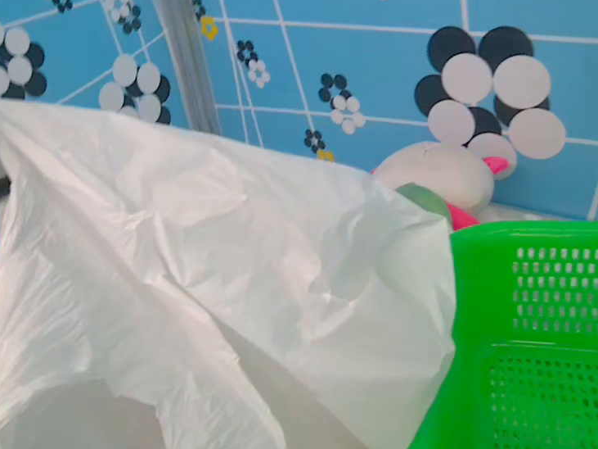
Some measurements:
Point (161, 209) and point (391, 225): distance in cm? 14.7 centimetres.
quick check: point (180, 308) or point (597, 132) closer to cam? Point (180, 308).
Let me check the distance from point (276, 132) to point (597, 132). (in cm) 42.4 centimetres.
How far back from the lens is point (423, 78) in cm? 70.4 centimetres.
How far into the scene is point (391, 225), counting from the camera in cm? 36.5 centimetres.
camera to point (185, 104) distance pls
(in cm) 94.1 centimetres.
